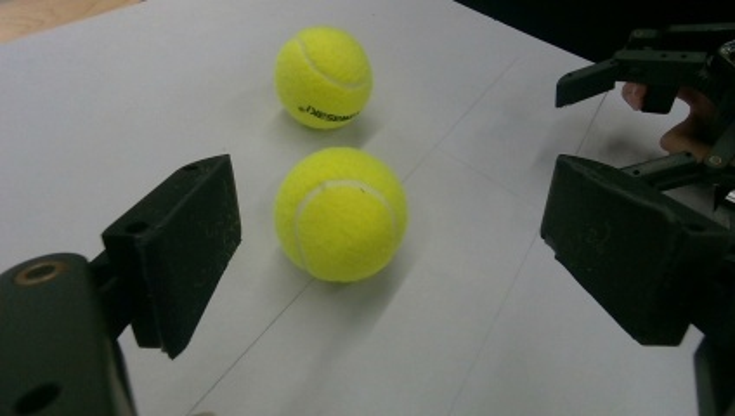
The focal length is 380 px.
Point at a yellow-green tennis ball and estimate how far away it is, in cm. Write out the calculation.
Pixel: (323, 65)
Endpoints: (287, 41), (357, 111)
Apparent span = sqrt((357 - 287)^2 + (111 - 41)^2) = 99 px
Actual span ≈ 6.1 cm
Depth = focal length * actual span / apparent span = 380 * 6.1 / 99 = 23.4 cm
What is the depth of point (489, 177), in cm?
27.4
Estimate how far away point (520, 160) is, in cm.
29.2
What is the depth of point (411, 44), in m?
0.373
